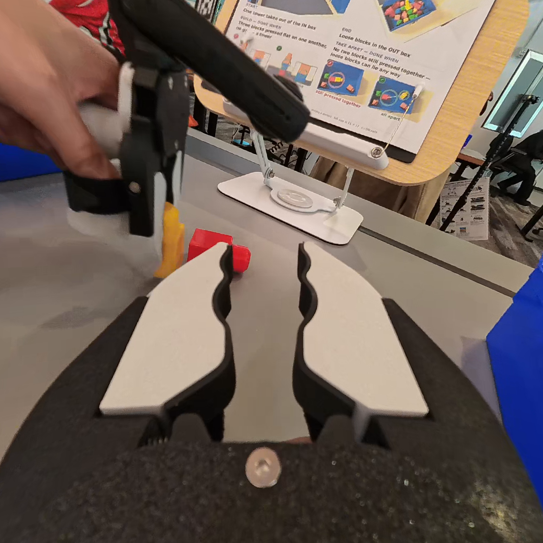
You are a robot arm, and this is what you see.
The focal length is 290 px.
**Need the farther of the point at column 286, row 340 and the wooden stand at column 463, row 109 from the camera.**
wooden stand at column 463, row 109

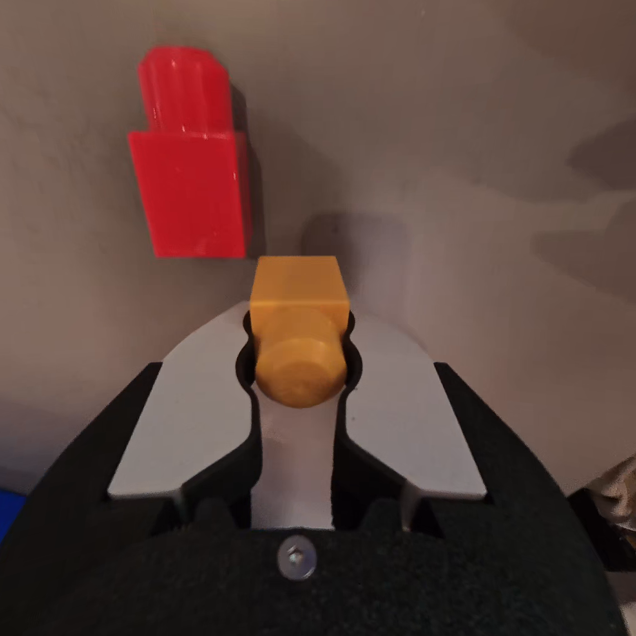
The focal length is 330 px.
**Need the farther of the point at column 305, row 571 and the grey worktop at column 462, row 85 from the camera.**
grey worktop at column 462, row 85

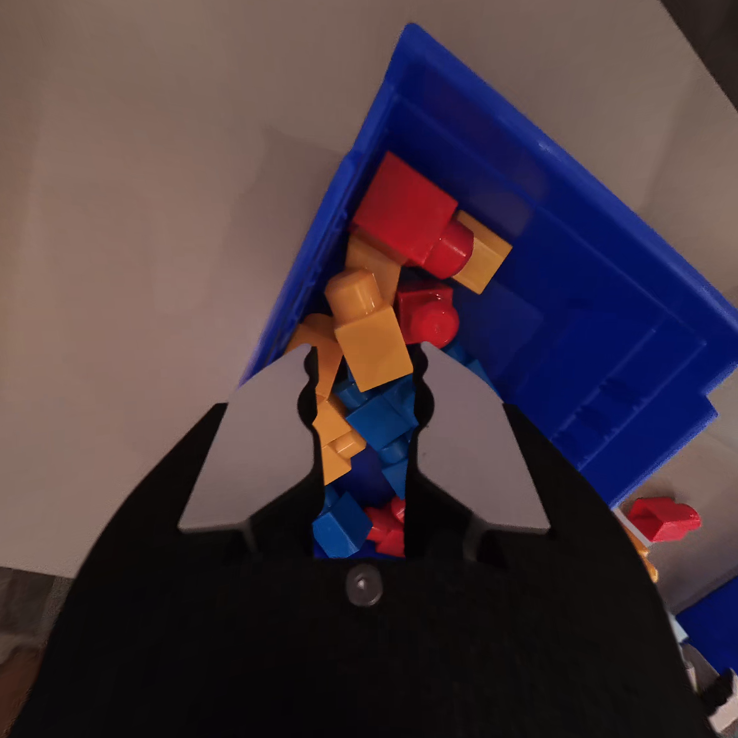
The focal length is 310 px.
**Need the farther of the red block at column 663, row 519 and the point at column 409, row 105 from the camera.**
red block at column 663, row 519

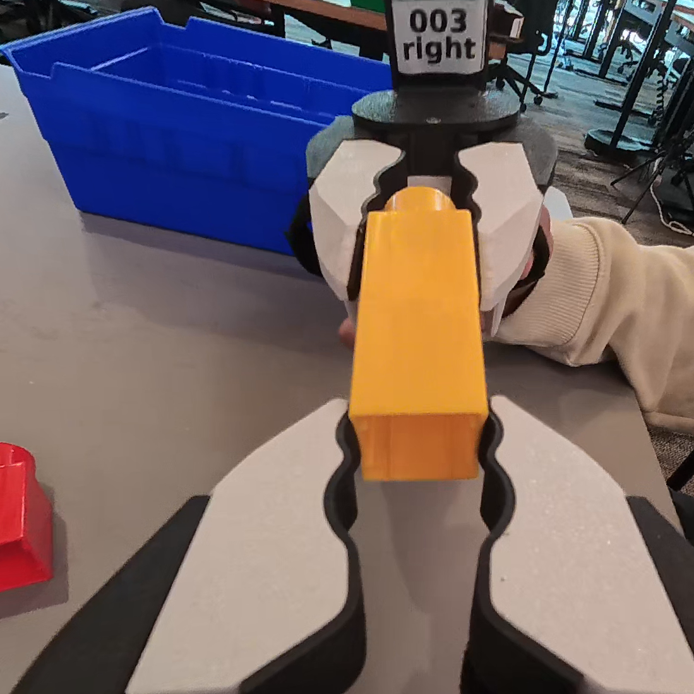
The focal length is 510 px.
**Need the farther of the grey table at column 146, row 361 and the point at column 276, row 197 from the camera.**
point at column 276, row 197

